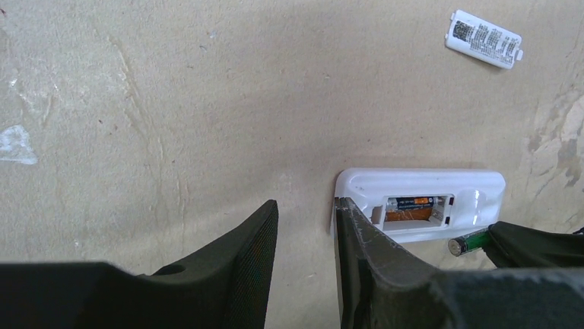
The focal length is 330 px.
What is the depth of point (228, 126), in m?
0.171
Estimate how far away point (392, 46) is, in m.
0.197
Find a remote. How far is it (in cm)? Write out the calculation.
Position in the image: (476, 190)
Edges: (419, 169), (419, 241)
Size in pixels = 241 - 169 = 72 px
True size ≈ 4.8 cm
Depth = focal length * true size / size in pixels = 330 * 4.8 / 72 = 22.0 cm
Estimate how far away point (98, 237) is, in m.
0.159
